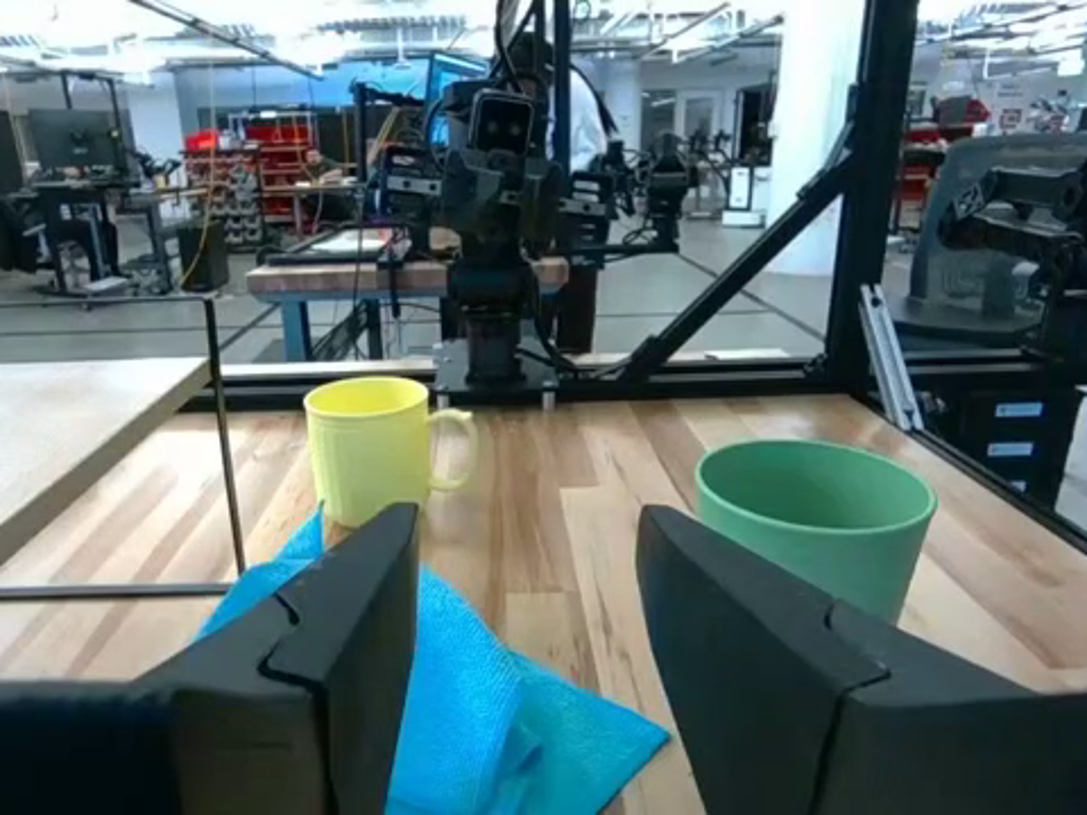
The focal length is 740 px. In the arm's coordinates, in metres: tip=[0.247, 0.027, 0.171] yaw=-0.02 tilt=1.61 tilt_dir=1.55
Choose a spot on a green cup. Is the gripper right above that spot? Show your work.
Green cup: at (814, 501)
Where the gripper would land: below the image
Gap right in the image ≈ 0.134 m
Gap up in the image ≈ 0.194 m
Image right, in the arm's axes = (cos(yaw), sin(yaw)) = (cos(-0.02), sin(-0.02)) = (1.000, -0.020)
Image up, in the arm's axes = (-sin(yaw), cos(yaw)) = (0.020, 1.000)
Move = gap right × image right + gap up × image up = 0.134 × (1.000, -0.020) + 0.194 × (0.020, 1.000) = (0.138, 0.191) m
New position = tip + move = (0.247, 0.027) + (0.138, 0.191) = (0.385, 0.218) m
Length of the move = √(0.138² + 0.191²) = 0.236 m
Lined up (within 0.02 m)? 0.236 ≥ 0.02, so no
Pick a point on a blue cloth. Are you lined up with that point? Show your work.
Blue cloth: at (517, 745)
Where the gripper would land: below the image
Gap right in the image ≈ -0.001 m
Gap up in the image ≈ 0.138 m
Image right, in the arm's axes = (cos(yaw), sin(yaw)) = (cos(-0.02), sin(-0.02)) = (1.000, -0.020)
Image up, in the arm's axes = (-sin(yaw), cos(yaw)) = (0.020, 1.000)
Move = gap right × image right + gap up × image up = -0.001 × (1.000, -0.020) + 0.138 × (0.020, 1.000) = (0.002, 0.138) m
New position = tip + move = (0.247, 0.027) + (0.002, 0.138) = (0.249, 0.165) m
Length of the move = √(0.002² + 0.138²) = 0.138 m
Lined up (within 0.02 m)? 0.138 ≥ 0.02, so no
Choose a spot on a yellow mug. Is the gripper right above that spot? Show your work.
Yellow mug: at (370, 422)
Where the gripper would land: below the image
Gap right in the image ≈ -0.083 m
Gap up in the image ≈ 0.354 m
Image right, in the arm's axes = (cos(yaw), sin(yaw)) = (cos(-0.02), sin(-0.02)) = (1.000, -0.020)
Image up, in the arm's axes = (-sin(yaw), cos(yaw)) = (0.020, 1.000)
Move = gap right × image right + gap up × image up = -0.083 × (1.000, -0.020) + 0.354 × (0.020, 1.000) = (-0.076, 0.356) m
New position = tip + move = (0.247, 0.027) + (-0.076, 0.356) = (0.171, 0.383) m
Length of the move = √((-0.076)² + 0.356²) = 0.364 m
Lined up (within 0.02 m)? 0.364 ≥ 0.02, so no
